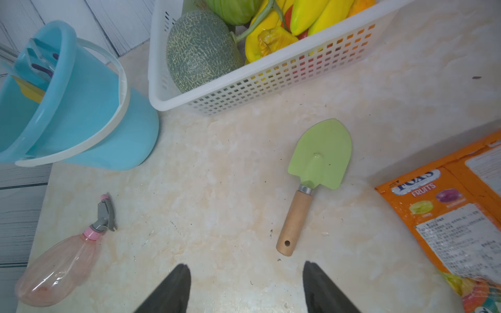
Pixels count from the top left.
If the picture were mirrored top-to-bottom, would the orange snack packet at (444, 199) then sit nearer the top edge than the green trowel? Yes.
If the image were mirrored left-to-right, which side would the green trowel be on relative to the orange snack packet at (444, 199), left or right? Right.
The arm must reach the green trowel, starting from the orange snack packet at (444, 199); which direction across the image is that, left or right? Left.
